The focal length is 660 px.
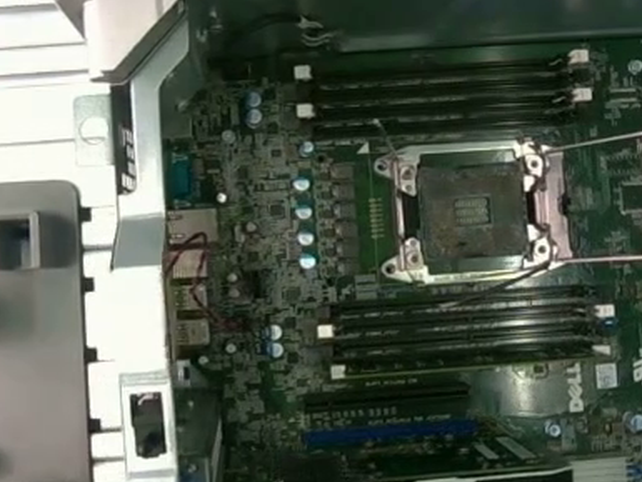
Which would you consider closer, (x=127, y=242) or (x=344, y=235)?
(x=127, y=242)

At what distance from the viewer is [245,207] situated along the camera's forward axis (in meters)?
0.359

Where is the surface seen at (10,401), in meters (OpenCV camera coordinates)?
(-0.172, 0.089, 0.353)

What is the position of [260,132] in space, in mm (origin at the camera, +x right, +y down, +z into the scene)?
(-33, -59, 360)

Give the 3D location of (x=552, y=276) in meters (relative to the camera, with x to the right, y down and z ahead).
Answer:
(0.127, 0.019, 0.375)

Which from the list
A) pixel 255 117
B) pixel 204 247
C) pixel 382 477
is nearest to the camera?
pixel 382 477

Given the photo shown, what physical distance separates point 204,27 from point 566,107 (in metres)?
0.202

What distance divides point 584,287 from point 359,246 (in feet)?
0.410

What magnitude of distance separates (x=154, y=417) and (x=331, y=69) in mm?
226

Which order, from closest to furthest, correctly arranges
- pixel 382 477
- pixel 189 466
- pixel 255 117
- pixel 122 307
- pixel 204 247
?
pixel 122 307
pixel 189 466
pixel 382 477
pixel 204 247
pixel 255 117

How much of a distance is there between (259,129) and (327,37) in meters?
0.060

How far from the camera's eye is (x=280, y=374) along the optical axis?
1.174 feet

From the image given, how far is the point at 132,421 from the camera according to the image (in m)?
0.202

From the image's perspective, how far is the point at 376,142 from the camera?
14.42 inches

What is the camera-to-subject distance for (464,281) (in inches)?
14.49

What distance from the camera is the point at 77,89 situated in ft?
1.202

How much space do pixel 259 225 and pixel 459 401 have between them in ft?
0.474

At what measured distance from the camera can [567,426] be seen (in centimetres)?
37.3

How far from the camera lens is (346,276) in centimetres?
36.3

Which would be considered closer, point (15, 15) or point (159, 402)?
point (159, 402)

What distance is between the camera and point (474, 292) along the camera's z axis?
368 millimetres

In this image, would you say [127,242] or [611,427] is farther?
[611,427]

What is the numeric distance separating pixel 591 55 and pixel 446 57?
8.3 centimetres
